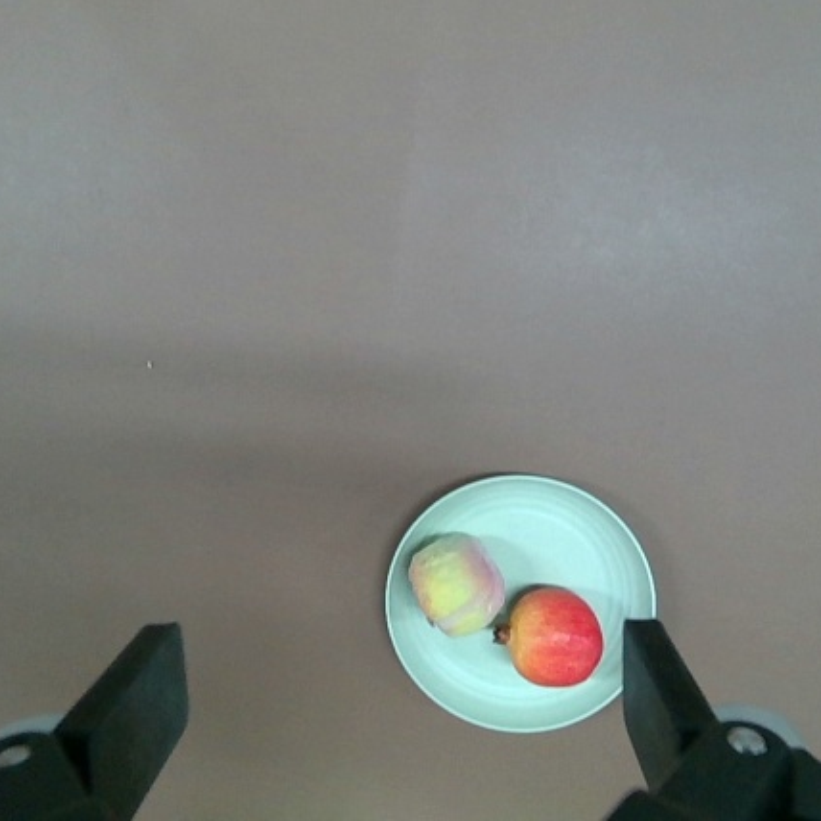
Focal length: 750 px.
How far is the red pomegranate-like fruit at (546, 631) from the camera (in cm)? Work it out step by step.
Actual size ≈ 7.8 cm
Edge pixels: (516, 601), (589, 675)
Size in pixels = sqrt((589 - 516)^2 + (675 - 601)^2) = 104 px
Distance from the camera = focal length * actual size / size in pixels = 750 * 7.8 / 104 = 56.2 cm
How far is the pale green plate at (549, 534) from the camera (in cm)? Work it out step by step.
Actual size ≈ 22.5 cm
Edge pixels: (462, 719), (570, 485)
Size in pixels = sqrt((570 - 462)^2 + (719 - 485)^2) = 258 px
Distance from the camera = focal length * actual size / size in pixels = 750 * 22.5 / 258 = 65.4 cm
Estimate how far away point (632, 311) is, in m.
0.599
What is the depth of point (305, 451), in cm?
63.6
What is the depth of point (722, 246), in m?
0.587
